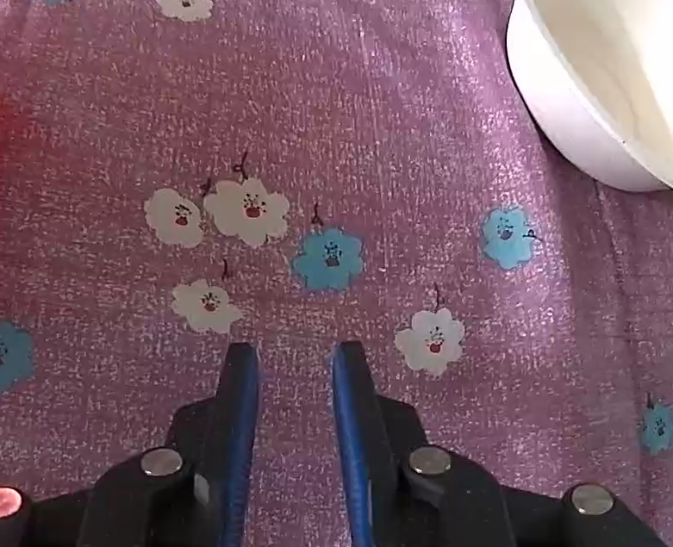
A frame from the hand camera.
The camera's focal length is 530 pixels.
How far is point (82, 381) from where the picture was taken in cm?
=> Around 13.3 cm
If you measured straight from point (583, 286) to point (148, 135) with a ruler, what would you get in cm?
=> Around 17.4 cm
What is the distance between the camera and point (148, 135) in cm?
=> Around 16.1 cm
How much distance separates the camera from point (158, 93) in cm?
=> Around 16.6 cm
I wonder if point (583, 286) is further away from the camera than point (90, 96). Yes or no?
=> Yes
Estimate the camera's range to point (59, 83). I need it in cm.
=> Around 15.5 cm
Find the depth of point (636, 372). I need it in cm.
=> Around 19.8 cm
